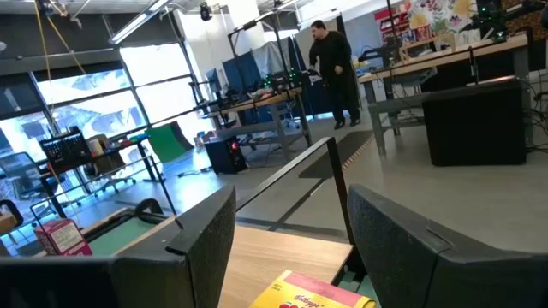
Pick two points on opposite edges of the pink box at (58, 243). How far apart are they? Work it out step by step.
Real span ≈ 6.5 cm
Endpoints: (46, 251), (78, 232)
Span in the image = √((78 − 46)² + (251 − 232)²) = 37 px
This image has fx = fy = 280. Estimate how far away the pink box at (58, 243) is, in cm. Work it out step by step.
Distance from the camera = focal length × real span / span in the image = 280 × 6.5 / 37 = 49.2 cm
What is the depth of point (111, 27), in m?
4.383
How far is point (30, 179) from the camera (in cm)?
354.6
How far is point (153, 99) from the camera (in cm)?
464.4
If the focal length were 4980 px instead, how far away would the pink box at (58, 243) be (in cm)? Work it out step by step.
Distance from the camera = focal length × real span / span in the image = 4980 × 6.5 / 37 = 874.9 cm
